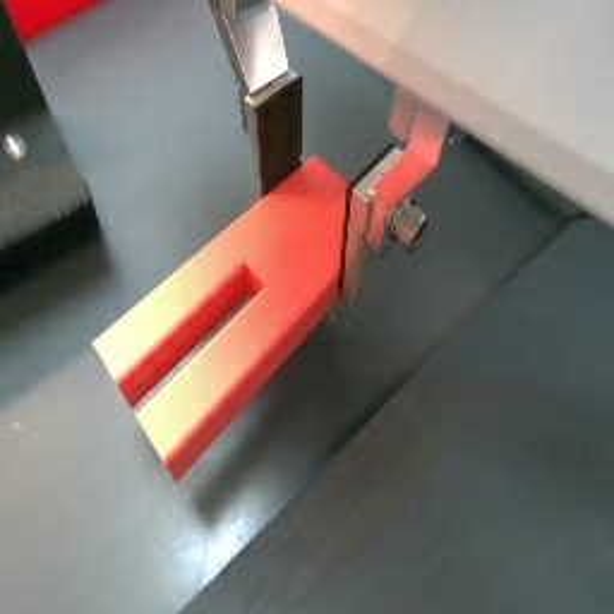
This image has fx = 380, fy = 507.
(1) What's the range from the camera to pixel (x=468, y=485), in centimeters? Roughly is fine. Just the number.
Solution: 11
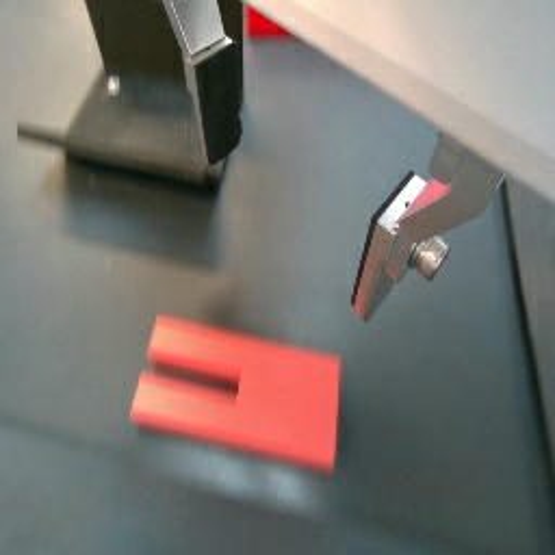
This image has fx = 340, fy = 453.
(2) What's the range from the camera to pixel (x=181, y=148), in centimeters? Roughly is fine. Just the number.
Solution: 25
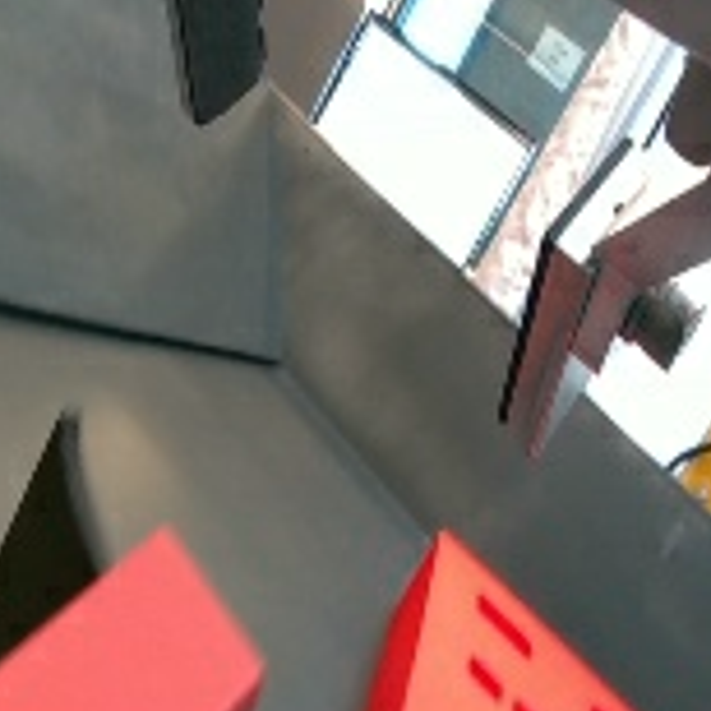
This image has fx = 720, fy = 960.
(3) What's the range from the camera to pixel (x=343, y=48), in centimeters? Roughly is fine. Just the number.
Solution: 152
